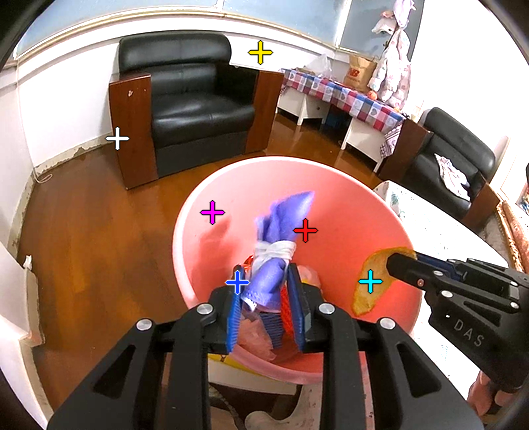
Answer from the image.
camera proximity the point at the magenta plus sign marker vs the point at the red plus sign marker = the point at the magenta plus sign marker
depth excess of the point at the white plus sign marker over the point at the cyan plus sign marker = 21.1 in
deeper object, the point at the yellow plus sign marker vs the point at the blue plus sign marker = the point at the yellow plus sign marker
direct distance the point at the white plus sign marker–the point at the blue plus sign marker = 36.9 in
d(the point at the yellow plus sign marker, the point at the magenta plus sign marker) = 77.9 in
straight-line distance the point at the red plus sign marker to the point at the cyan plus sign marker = 6.4 in
